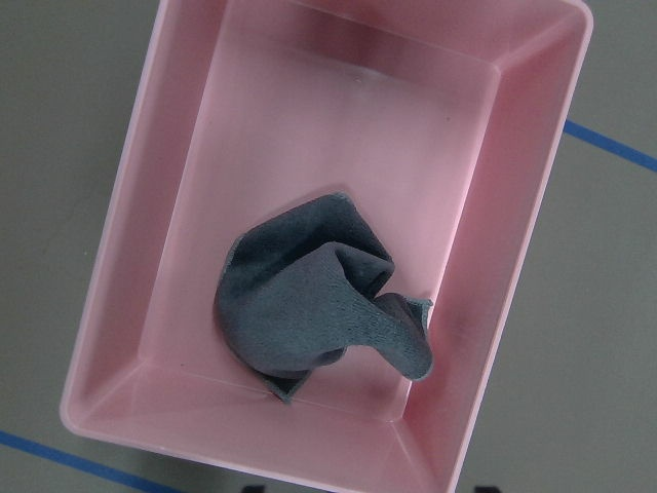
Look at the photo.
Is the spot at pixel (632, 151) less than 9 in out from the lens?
no
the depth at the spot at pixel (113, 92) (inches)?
14.2 in
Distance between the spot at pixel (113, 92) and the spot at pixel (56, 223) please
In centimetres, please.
10.9 cm
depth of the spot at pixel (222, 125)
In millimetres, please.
364 mm
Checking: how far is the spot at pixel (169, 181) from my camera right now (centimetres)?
33.9 cm
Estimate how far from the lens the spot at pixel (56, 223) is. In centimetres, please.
36.4 cm
